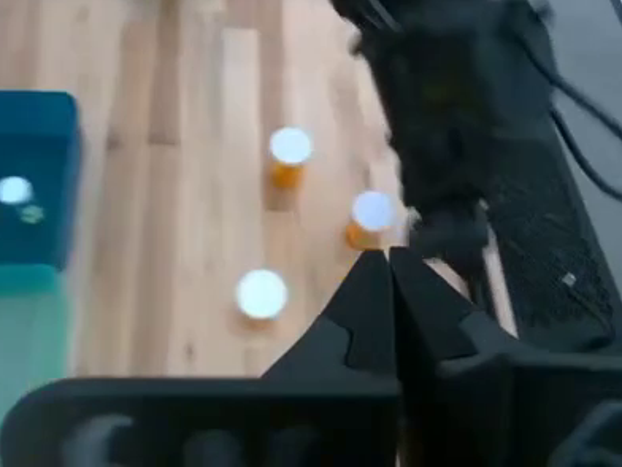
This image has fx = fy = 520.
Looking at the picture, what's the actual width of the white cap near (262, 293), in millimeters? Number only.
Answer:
46
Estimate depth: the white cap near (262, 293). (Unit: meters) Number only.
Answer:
0.473
